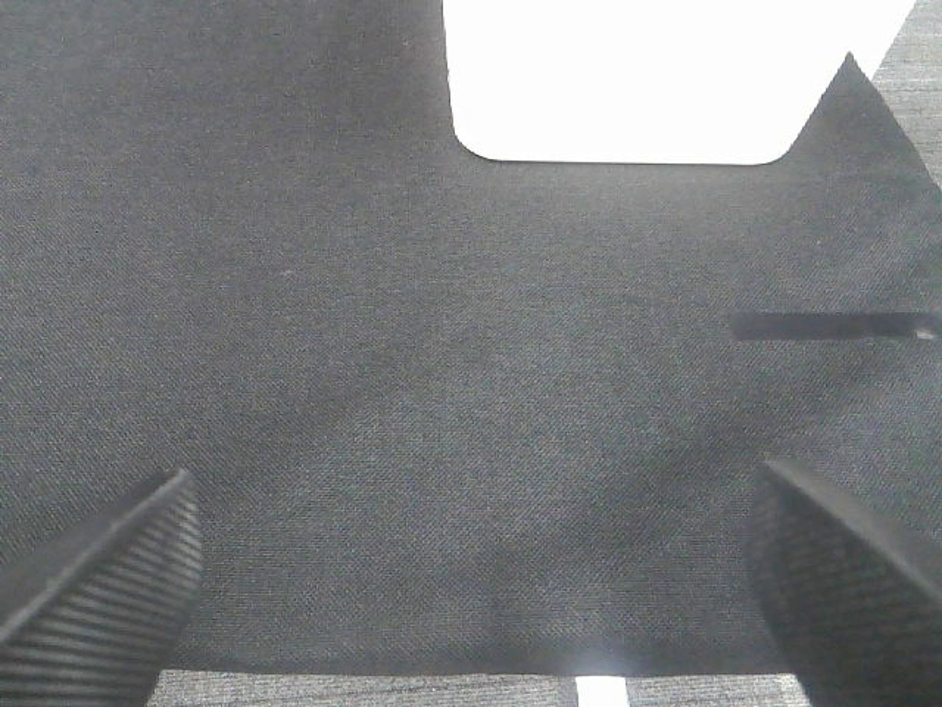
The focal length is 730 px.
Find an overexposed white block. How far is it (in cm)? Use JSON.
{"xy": [663, 81], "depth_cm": 39.5}
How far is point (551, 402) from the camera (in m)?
0.364
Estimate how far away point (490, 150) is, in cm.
44.8
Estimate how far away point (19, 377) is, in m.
0.370
